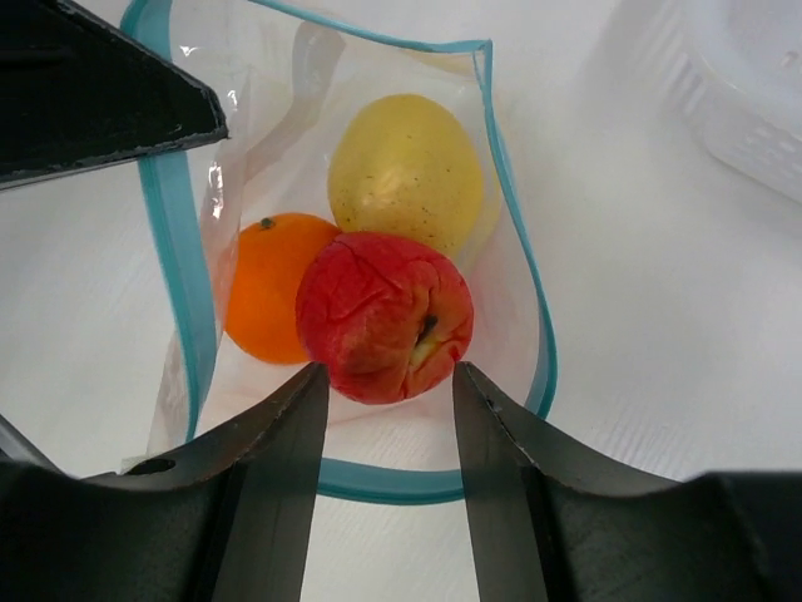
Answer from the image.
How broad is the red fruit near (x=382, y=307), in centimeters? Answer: 6.7 centimeters
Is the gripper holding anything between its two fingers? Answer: No, the fingers are open with nothing gripped between them.
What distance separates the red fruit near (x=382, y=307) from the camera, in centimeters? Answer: 16.6 centimeters
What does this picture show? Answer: A robot gripper is above an open clear bag with blue-green edges that has three fruits inside, on a white surface.
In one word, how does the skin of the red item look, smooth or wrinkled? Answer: Wrinkled
